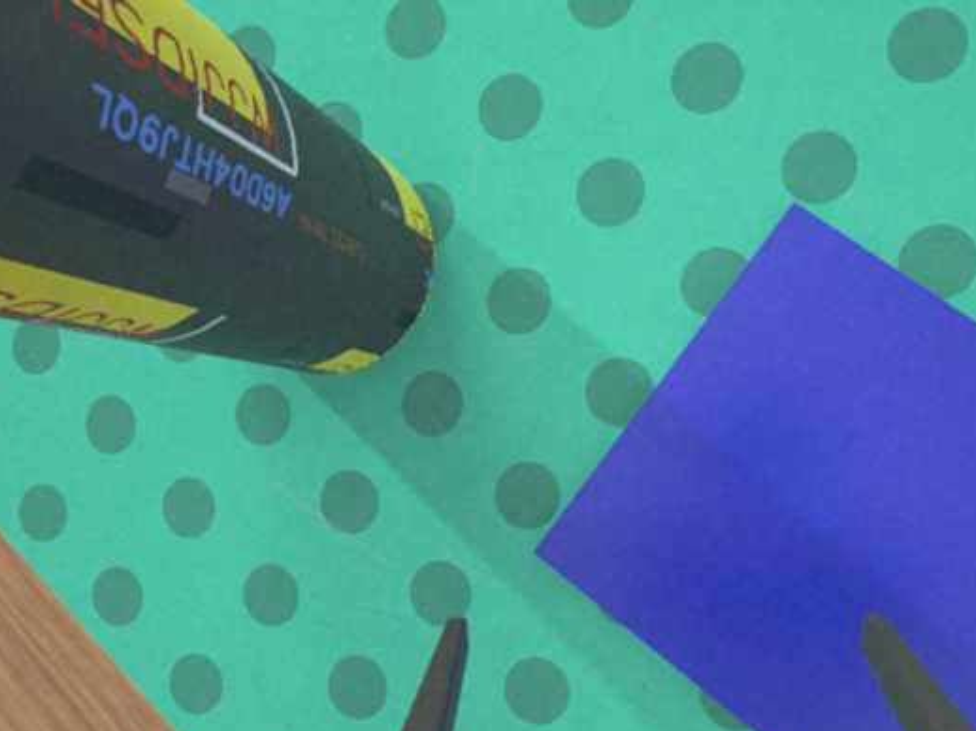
[INFO] nearer jaws the spot at pixel (319,419) vs the spot at pixel (660,711): spot at pixel (660,711)
[INFO] the tile forward distance from tips along the gripper's axis (centimetres): 7
[INFO] TCP correction for the can (centimetres): left by 6, up by 5
